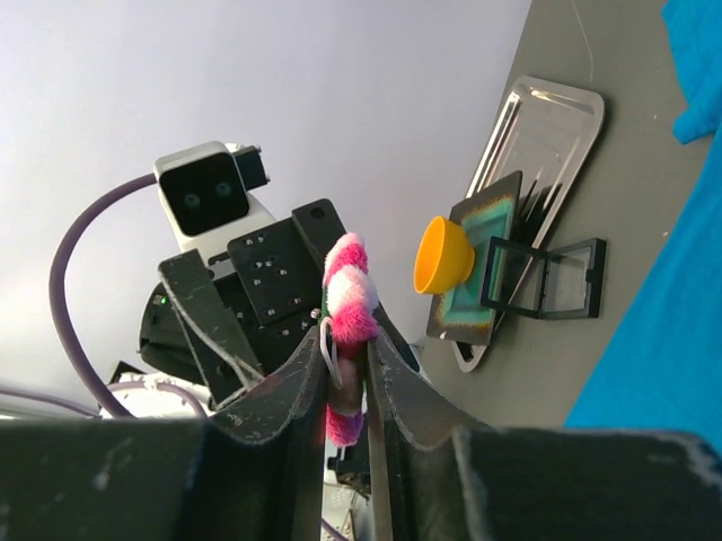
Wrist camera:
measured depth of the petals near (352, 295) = 127 mm
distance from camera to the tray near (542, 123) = 534 mm
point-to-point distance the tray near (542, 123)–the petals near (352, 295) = 501 mm
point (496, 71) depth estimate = 730 mm
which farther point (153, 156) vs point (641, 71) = point (153, 156)
